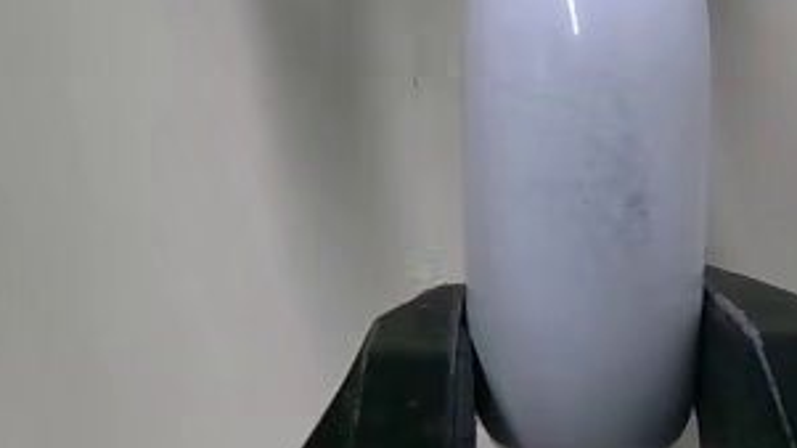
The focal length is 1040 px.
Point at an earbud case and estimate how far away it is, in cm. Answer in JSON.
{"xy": [586, 178], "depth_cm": 7.7}
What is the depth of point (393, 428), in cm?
7.0
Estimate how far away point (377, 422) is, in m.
0.070
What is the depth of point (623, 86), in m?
0.077
